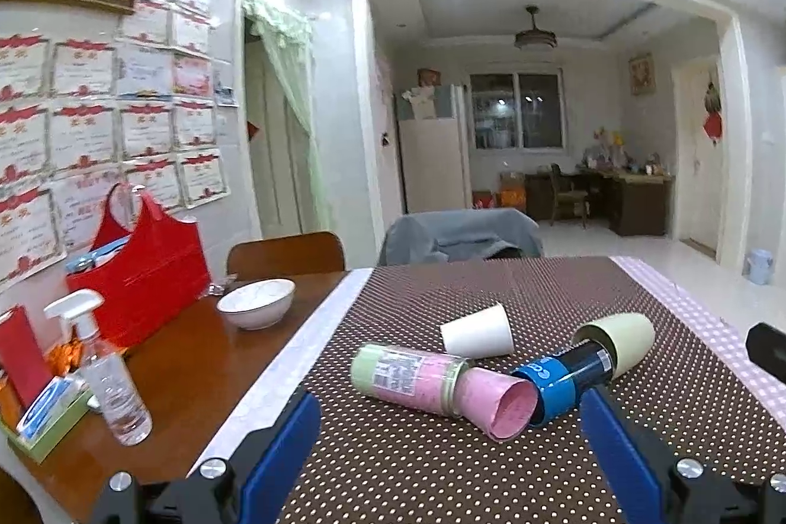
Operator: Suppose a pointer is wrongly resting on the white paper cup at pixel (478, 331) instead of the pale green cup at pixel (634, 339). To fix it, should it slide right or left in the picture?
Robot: Right
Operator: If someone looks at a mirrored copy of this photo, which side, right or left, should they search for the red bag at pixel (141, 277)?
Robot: Right
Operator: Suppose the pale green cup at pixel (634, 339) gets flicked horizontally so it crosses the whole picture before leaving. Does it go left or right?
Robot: Left
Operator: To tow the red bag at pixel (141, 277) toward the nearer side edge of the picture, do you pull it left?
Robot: Yes
